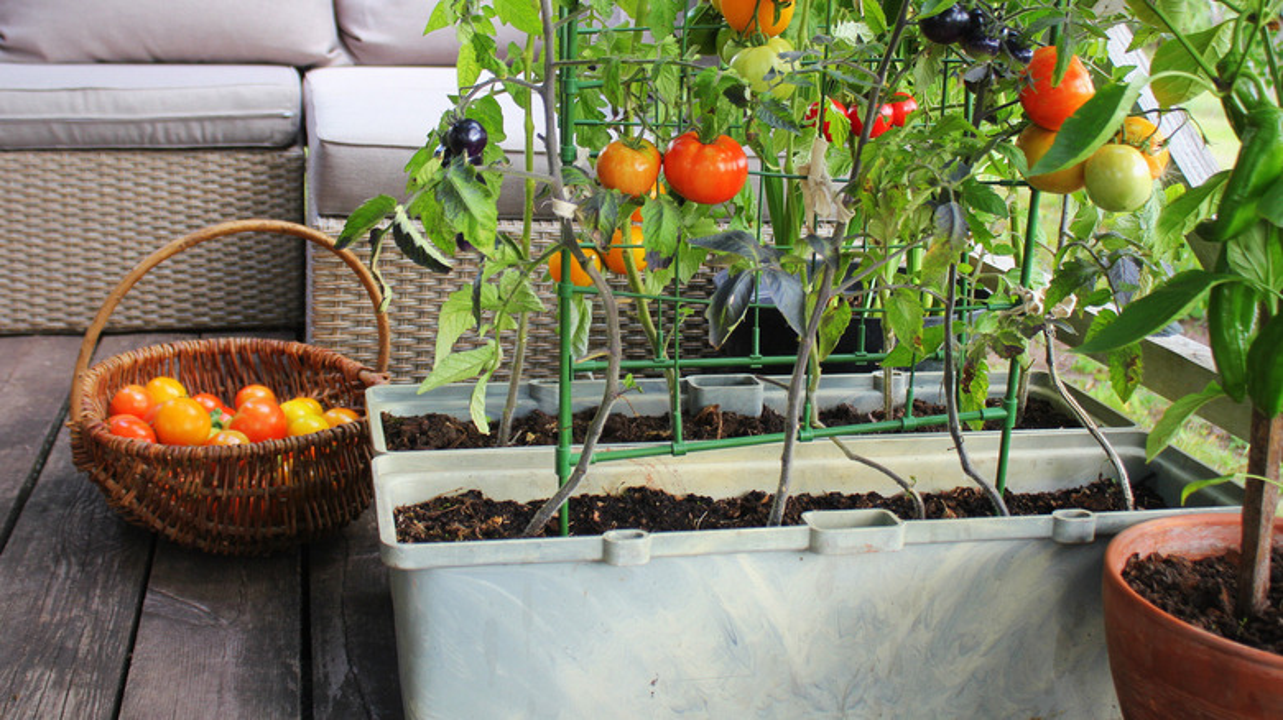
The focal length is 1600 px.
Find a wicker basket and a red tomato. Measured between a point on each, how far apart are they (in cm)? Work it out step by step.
Wicker basket: at (231, 474), depth ≈ 181.2 cm
Red tomato: at (1056, 96), depth ≈ 146.1 cm
Offset in the image plane ≈ 92.0 cm
Depth offset = 181.2 - 146.1 = 35.1 cm
Total distance = sqrt(offset in the image plane^2 + depth offset^2) = sqrt(92.0^2 + 35.1^2) = 98.5 cm
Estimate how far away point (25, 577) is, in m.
1.863
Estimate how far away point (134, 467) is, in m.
1.820
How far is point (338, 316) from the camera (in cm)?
235.8
